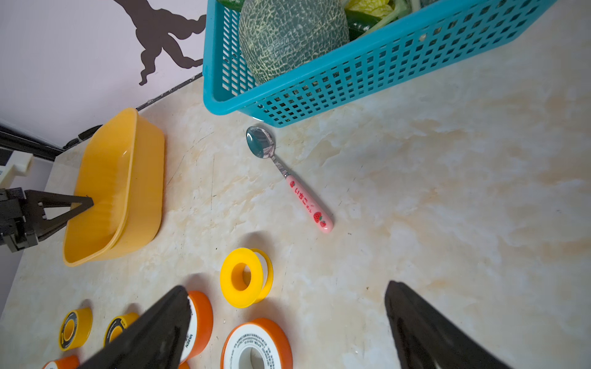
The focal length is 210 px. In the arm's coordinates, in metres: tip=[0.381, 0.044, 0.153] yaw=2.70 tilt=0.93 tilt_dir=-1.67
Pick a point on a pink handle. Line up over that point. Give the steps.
Pink handle: at (319, 214)
Going straight down, the gripper lands at: (347, 283)
Gap right in the picture ~ -0.022 m
Gap up in the picture ~ 0.065 m
Picture right, in the arm's axes = (cos(yaw), sin(yaw)) = (cos(2.70), sin(2.70)) = (-0.904, 0.427)
Picture up, in the arm's axes = (-sin(yaw), cos(yaw)) = (-0.427, -0.904)
Move = gap right * picture right + gap up * picture up = -0.022 * (-0.904, 0.427) + 0.065 * (-0.427, -0.904) = (-0.008, -0.068) m
Target = tip + move = (0.381, 0.044) + (-0.008, -0.068) = (0.373, -0.024) m
Distance to move = sqrt((-0.008)**2 + (-0.068)**2) = 0.068 m
Already lined up (within 0.02 m)? 0.068 >= 0.02, so no
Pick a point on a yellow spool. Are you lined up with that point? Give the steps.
Yellow spool: at (243, 294)
Going straight down, the gripper lands at: (347, 283)
Gap right in the picture ~ -0.109 m
Gap up in the picture ~ -0.012 m
Picture right, in the arm's axes = (cos(yaw), sin(yaw)) = (cos(2.70), sin(2.70)) = (-0.904, 0.427)
Picture up, in the arm's axes = (-sin(yaw), cos(yaw)) = (-0.427, -0.904)
Move = gap right * picture right + gap up * picture up = -0.109 * (-0.904, 0.427) + (-0.012) * (-0.427, -0.904) = (0.104, -0.036) m
Target = tip + move = (0.381, 0.044) + (0.104, -0.036) = (0.485, 0.008) m
Distance to move = sqrt(0.104**2 + (-0.036)**2) = 0.110 m
Lined up (within 0.02 m)? 0.110 >= 0.02, so no
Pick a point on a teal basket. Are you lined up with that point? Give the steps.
Teal basket: at (456, 28)
Going straight down, the gripper lands at: (347, 283)
Gap right in the picture ~ 0.122 m
Gap up in the picture ~ 0.184 m
Picture right, in the arm's axes = (cos(yaw), sin(yaw)) = (cos(2.70), sin(2.70)) = (-0.904, 0.427)
Picture up, in the arm's axes = (-sin(yaw), cos(yaw)) = (-0.427, -0.904)
Move = gap right * picture right + gap up * picture up = 0.122 * (-0.904, 0.427) + 0.184 * (-0.427, -0.904) = (-0.189, -0.114) m
Target = tip + move = (0.381, 0.044) + (-0.189, -0.114) = (0.192, -0.070) m
Distance to move = sqrt((-0.189)**2 + (-0.114)**2) = 0.221 m
Lined up (within 0.02 m)? 0.221 >= 0.02, so no
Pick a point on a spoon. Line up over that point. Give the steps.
Spoon: at (259, 140)
Going straight down, the gripper lands at: (347, 283)
Gap right in the picture ~ -0.096 m
Gap up in the picture ~ 0.166 m
Picture right, in the arm's axes = (cos(yaw), sin(yaw)) = (cos(2.70), sin(2.70)) = (-0.904, 0.427)
Picture up, in the arm's axes = (-sin(yaw), cos(yaw)) = (-0.427, -0.904)
Move = gap right * picture right + gap up * picture up = -0.096 * (-0.904, 0.427) + 0.166 * (-0.427, -0.904) = (0.016, -0.191) m
Target = tip + move = (0.381, 0.044) + (0.016, -0.191) = (0.397, -0.147) m
Distance to move = sqrt(0.016**2 + (-0.191)**2) = 0.192 m
Already lined up (within 0.02 m)? 0.192 >= 0.02, so no
